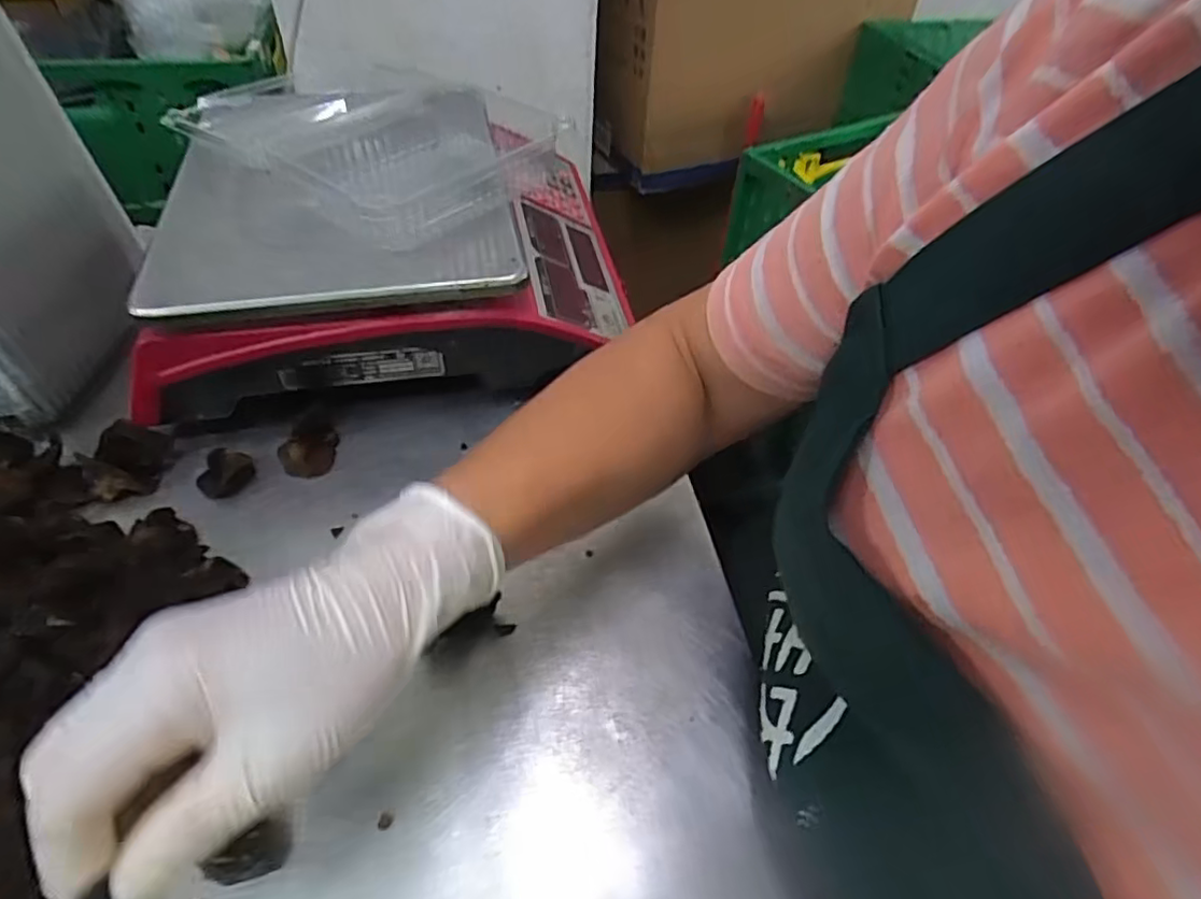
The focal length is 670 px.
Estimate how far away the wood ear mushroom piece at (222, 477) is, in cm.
41.2
